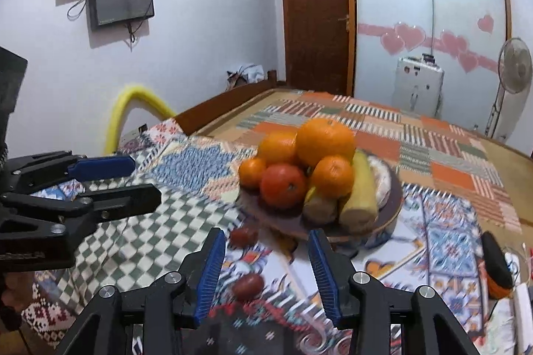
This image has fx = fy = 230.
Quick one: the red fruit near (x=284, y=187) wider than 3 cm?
yes
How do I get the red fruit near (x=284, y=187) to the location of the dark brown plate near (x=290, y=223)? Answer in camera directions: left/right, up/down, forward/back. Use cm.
0.6 cm to the right / 3.6 cm down / 0.4 cm forward
